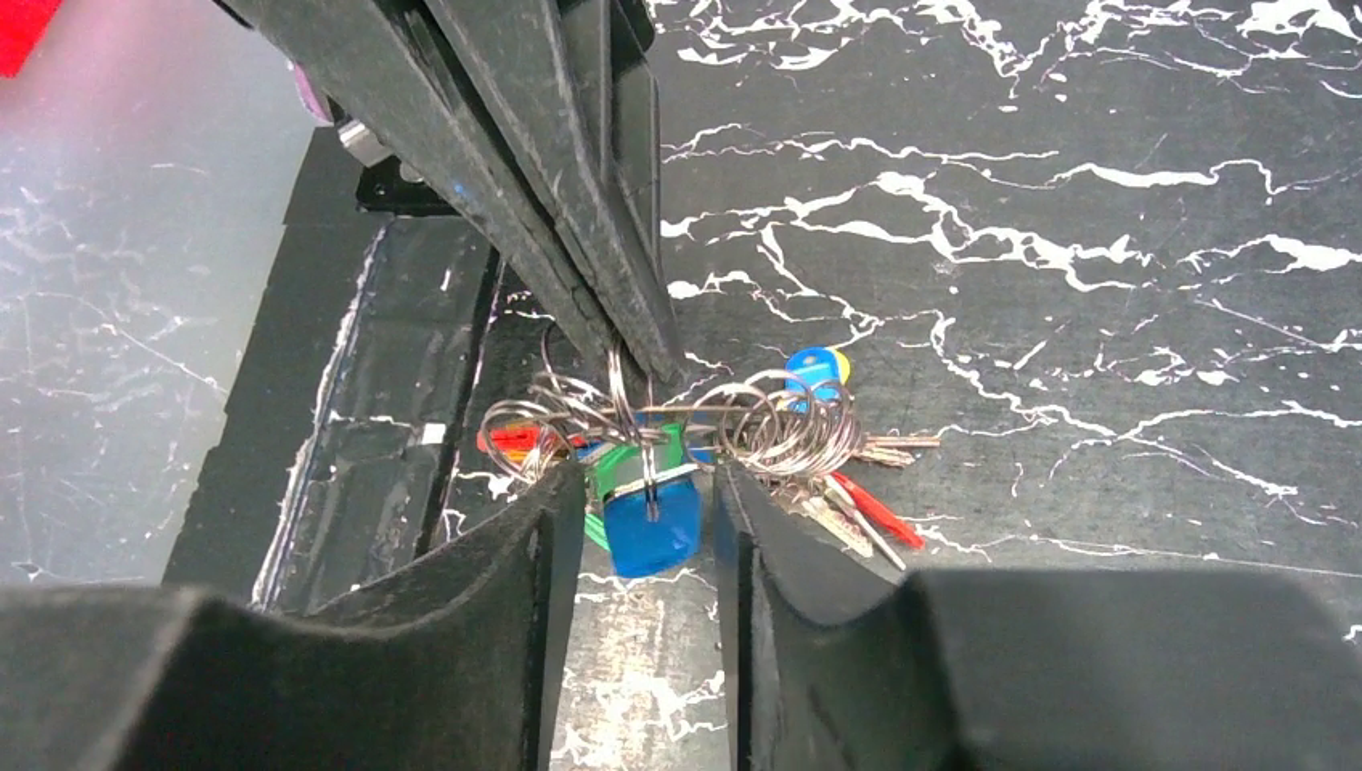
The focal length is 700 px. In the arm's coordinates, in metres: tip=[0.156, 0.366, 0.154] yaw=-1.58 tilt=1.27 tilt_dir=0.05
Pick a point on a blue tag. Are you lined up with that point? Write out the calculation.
Blue tag: pixel (649, 545)
Where the gripper would land if lowered straight down: (652, 483)
Error right in the image: about -0.002 m
Error up in the image: about -0.012 m
Image right, in the arm's axes = (cos(yaw), sin(yaw)) = (cos(-1.58), sin(-1.58)) = (-0.009, -1.000)
Image up, in the arm's axes = (-sin(yaw), cos(yaw)) = (1.000, -0.009)
Move = error right * image right + error up * image up = -0.002 * (-0.009, -1.000) + (-0.012) * (1.000, -0.009) = (-0.012, 0.002) m
New position = tip + move = (0.156, 0.366) + (-0.012, 0.002) = (0.144, 0.368) m
Distance to move = sqrt((-0.012)^2 + 0.002^2) = 0.012 m
Lined up (within 0.02 m)? 0.012 < 0.02, so yes
